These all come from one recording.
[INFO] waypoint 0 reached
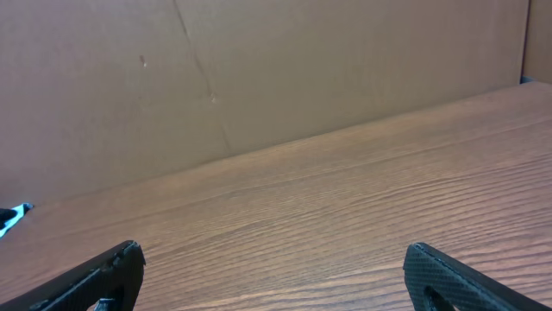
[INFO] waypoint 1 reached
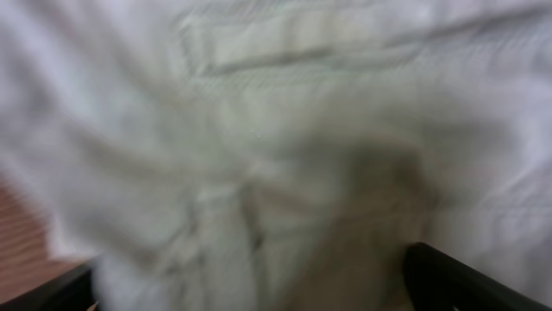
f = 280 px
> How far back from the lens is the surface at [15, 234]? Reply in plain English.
The surface at [15, 234] sits about 5.9 in away.
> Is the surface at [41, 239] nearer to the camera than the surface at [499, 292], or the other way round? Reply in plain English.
The surface at [499, 292].
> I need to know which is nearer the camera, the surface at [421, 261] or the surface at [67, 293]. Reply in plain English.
The surface at [67, 293].
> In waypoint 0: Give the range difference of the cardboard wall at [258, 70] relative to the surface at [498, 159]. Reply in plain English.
The cardboard wall at [258, 70] is 7.0 in farther back.
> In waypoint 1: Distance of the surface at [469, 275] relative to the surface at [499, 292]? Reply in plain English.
Just about 0.3 in.
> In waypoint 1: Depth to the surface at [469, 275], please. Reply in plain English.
About 2.7 in from the camera.
